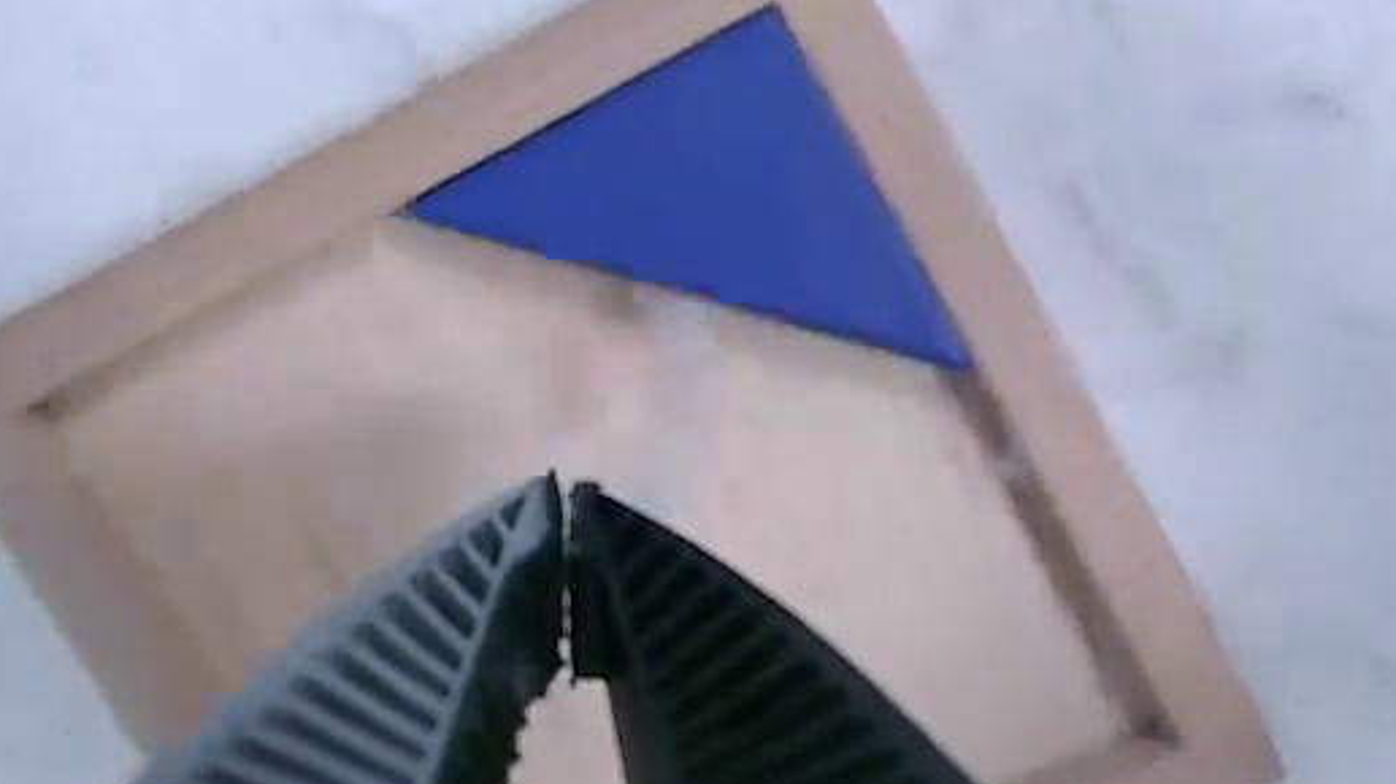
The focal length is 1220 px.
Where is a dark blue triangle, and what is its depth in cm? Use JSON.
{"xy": [715, 182], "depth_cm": 13.6}
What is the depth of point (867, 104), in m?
0.14
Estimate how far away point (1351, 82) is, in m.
0.14
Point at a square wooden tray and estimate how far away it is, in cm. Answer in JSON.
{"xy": [1010, 333], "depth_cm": 13.9}
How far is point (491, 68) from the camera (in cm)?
13.6
